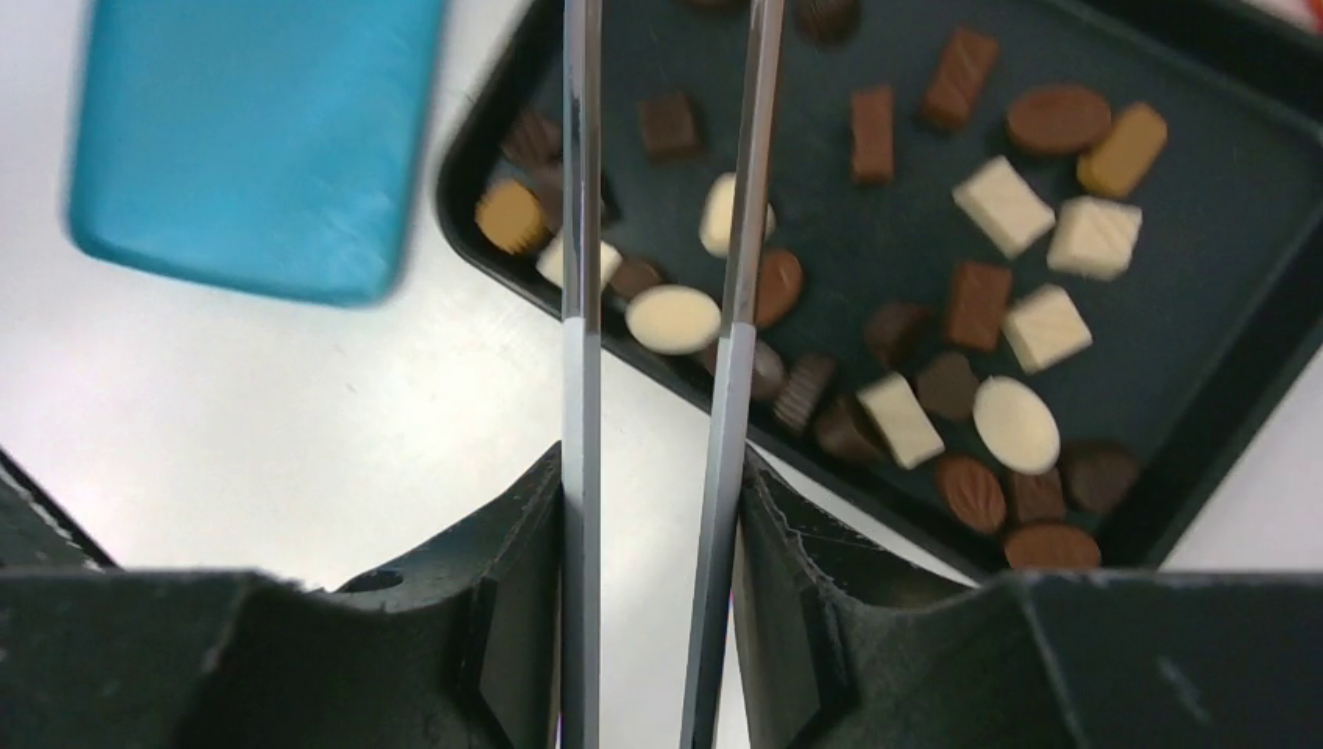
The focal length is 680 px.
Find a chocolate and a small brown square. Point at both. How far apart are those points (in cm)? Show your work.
Chocolate: pixel (966, 63), depth ≈ 27.3 cm
Small brown square: pixel (668, 124), depth ≈ 29.1 cm
Difference in the image plane ≈ 12.3 cm
Depth difference = 29.1 − 27.3 = 1.8 cm
Total distance = √(difference in the image plane² + depth difference²) = √(12.3² + 1.8²) = 12.4 cm
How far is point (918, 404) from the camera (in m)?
0.28
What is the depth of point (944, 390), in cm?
27.6
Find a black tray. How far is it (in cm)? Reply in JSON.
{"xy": [1205, 319], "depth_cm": 27.5}
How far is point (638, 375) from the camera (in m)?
0.31
